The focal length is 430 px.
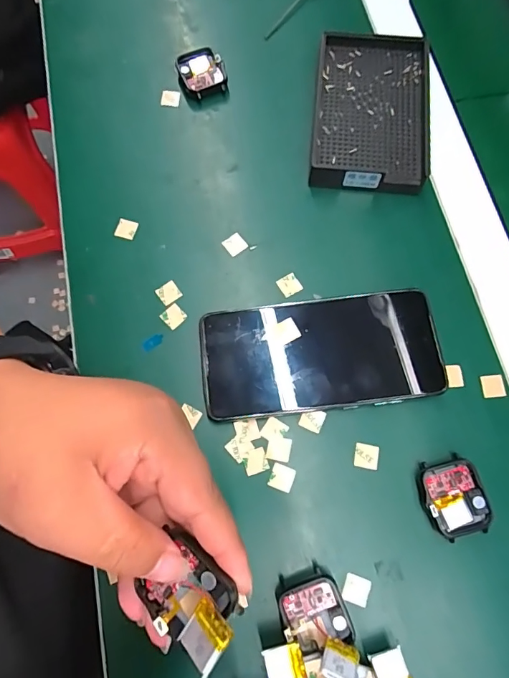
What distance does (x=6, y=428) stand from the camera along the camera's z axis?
0.168m

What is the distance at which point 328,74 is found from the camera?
36.0 centimetres

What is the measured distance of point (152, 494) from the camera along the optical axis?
207 mm

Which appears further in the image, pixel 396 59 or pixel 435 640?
pixel 396 59

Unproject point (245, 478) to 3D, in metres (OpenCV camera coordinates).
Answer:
(-0.006, 0.093, 0.287)

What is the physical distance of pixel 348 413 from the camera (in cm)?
29.7

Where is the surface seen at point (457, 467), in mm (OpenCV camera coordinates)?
(132, 84, 279)

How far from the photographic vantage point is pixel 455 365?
30.5 centimetres

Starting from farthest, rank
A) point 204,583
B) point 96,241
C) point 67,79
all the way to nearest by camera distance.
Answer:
point 67,79, point 96,241, point 204,583

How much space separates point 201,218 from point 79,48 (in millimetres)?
217

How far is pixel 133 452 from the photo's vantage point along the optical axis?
17.2 centimetres

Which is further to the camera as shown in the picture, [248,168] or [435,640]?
[248,168]

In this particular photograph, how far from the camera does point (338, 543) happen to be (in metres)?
0.277

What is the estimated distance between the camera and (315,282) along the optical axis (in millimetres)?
327

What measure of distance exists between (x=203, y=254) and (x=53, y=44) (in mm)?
266

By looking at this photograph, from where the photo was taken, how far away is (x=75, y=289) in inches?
12.78

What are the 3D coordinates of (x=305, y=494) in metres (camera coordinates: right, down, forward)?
(0.034, 0.103, 0.284)

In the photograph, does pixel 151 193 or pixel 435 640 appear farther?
pixel 151 193

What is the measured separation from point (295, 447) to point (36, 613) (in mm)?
178

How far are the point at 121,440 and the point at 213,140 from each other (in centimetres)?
28.6

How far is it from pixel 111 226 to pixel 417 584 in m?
0.333

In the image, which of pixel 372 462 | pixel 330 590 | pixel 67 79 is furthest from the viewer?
pixel 67 79

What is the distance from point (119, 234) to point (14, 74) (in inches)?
21.18
